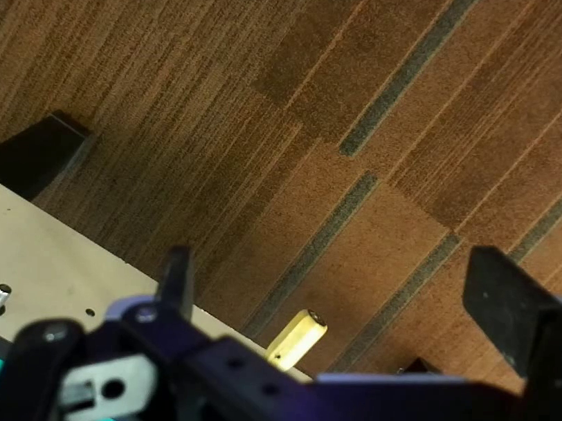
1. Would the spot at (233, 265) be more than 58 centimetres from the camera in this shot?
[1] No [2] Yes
2
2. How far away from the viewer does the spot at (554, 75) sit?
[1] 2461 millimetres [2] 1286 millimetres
2
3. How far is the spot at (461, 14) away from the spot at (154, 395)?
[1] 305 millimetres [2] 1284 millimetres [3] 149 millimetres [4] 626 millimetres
2
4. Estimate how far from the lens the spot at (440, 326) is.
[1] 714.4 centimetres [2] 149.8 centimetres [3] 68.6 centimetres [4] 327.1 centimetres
2
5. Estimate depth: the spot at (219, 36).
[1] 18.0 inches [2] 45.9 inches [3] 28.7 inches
2
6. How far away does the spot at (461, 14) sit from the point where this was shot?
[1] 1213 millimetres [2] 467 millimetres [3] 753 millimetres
1
